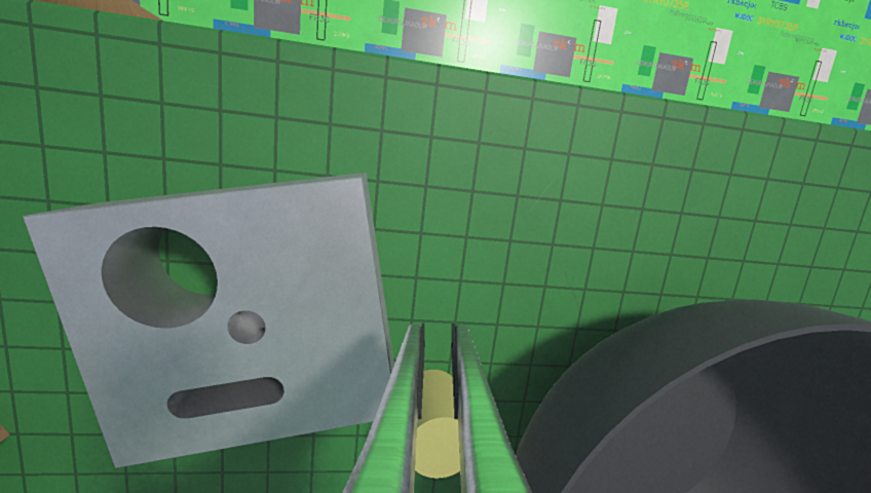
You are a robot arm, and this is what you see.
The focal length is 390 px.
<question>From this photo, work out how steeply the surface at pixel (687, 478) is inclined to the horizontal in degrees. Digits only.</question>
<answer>0</answer>
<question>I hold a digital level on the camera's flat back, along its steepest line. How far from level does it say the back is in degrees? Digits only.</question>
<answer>15</answer>
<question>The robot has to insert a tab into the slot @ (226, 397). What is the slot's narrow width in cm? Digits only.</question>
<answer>1.4</answer>
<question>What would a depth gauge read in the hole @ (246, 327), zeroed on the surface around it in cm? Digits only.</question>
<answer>1.6</answer>
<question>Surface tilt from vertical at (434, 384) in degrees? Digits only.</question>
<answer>0</answer>
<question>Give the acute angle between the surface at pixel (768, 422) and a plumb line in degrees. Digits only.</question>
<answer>54</answer>
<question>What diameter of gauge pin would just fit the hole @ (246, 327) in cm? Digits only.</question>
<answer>1.5</answer>
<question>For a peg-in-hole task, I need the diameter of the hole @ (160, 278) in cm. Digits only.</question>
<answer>4.3</answer>
